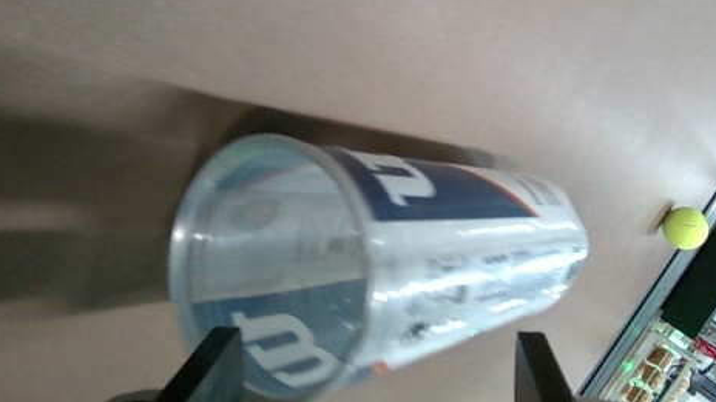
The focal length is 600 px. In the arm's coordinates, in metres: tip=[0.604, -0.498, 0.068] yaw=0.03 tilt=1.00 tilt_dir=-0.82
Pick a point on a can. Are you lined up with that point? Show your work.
Can: at (389, 298)
Where the gripper would land if lowered straight down: (323, 322)
Gap right in the picture: about 0.010 m
Gap up in the picture: about 0.024 m
Picture right, in the arm's axes = (cos(yaw), sin(yaw)) = (cos(0.03), sin(0.03)) = (1.000, 0.030)
Picture up, in the arm's axes = (-sin(yaw), cos(yaw)) = (-0.030, 1.000)
Move = gap right * picture right + gap up * picture up = 0.010 * (1.000, 0.030) + 0.024 * (-0.030, 1.000) = (0.009, 0.024) m
Target = tip + move = (0.604, -0.498) + (0.009, 0.024) = (0.613, -0.474) m
Distance to move = sqrt(0.009^2 + 0.024^2) = 0.026 m
Lined up (within 0.02 m)? 0.026 >= 0.02, so no
